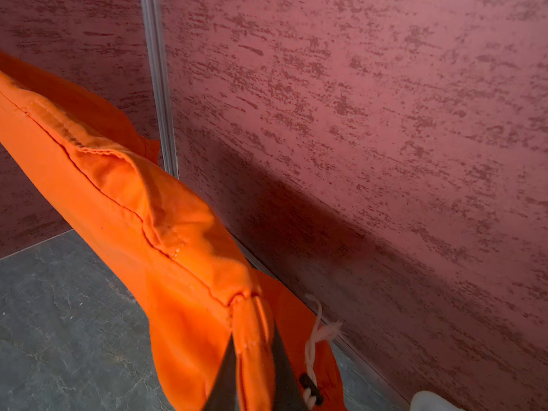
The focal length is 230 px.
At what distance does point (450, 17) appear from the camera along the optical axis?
241 millimetres

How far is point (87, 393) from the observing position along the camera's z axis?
382 millimetres

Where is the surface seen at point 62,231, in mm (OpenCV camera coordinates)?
(-649, 75, 644)

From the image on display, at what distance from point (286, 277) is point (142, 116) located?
61.5 centimetres

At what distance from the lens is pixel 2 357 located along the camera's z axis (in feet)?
1.272

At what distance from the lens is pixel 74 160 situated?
4.98 inches

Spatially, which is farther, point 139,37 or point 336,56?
point 139,37

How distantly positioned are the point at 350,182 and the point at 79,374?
580 millimetres

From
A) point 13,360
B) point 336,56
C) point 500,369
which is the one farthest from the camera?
point 13,360

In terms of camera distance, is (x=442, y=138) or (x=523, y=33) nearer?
(x=523, y=33)

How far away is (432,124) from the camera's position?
28.5cm

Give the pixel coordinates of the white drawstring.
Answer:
(311,341)

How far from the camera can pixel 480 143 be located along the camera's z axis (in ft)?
0.875

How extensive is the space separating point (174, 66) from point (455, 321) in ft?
2.527

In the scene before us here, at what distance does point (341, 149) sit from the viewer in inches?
14.56

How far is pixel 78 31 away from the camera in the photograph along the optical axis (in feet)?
1.541

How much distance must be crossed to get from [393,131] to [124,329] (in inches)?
23.47

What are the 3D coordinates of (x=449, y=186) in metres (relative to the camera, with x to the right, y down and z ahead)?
(0.208, -0.022, 0.300)
